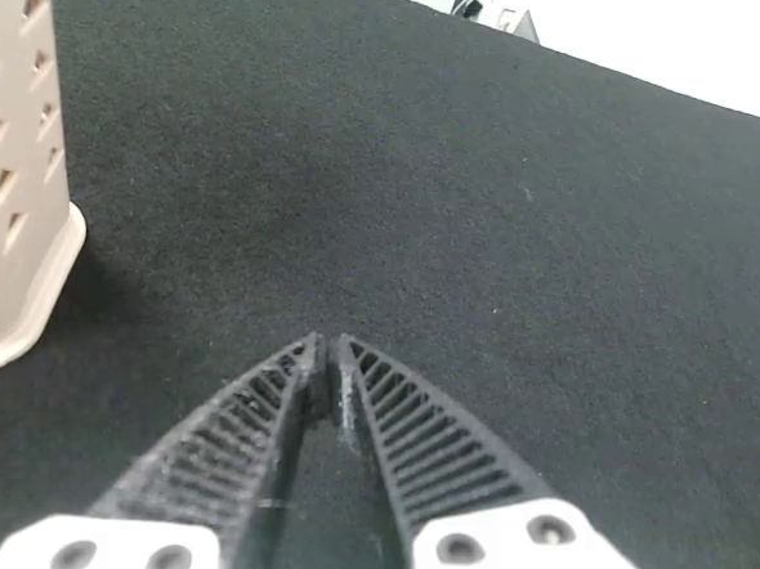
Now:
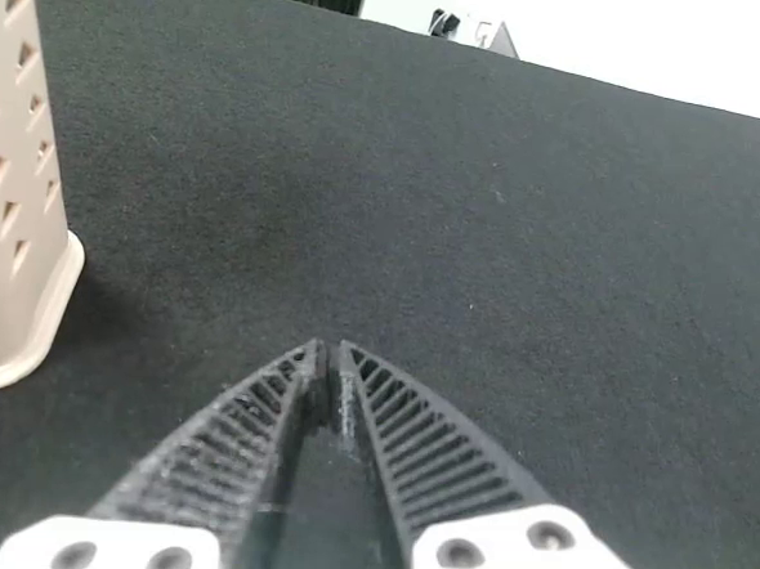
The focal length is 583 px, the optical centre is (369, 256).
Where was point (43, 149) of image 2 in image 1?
[46, 112]
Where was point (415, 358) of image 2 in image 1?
[433, 364]
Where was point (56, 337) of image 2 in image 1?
[50, 319]
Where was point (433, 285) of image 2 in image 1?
[455, 285]
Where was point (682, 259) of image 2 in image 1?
[714, 273]
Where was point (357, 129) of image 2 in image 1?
[382, 112]
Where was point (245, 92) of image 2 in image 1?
[266, 64]
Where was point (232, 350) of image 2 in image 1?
[239, 344]
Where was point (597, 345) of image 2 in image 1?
[624, 361]
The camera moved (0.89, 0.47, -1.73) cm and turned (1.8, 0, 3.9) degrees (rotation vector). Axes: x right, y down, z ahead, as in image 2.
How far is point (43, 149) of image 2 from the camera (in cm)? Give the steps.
Same point in image 1: (46, 112)
Lens distortion: small
With the camera's turn undone = (46, 112) rotated by (-1.8, 0, -3.9) degrees = (40, 153)
Disparity in y = 153 - 149 = 4 px, too small to triangulate
Depth by eye ≈ 19.8 cm
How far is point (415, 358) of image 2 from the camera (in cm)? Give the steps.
Same point in image 1: (433, 364)
Lens distortion: small
With the camera's turn undone = (433, 364) rotated by (-1.8, 0, -3.9) degrees = (441, 378)
Disparity in x = 441 - 415 = 26 px
Pixels from centre = 441 - 369 = 72 px
Depth = (focal length * move right - pixels from centre * move ahead) / disparity = (583 * 0.89 - 72 * (-1.73)) / 26 = (518.87 - (-124.56)) / 26 = 643.43 / 26 = 24.7 cm
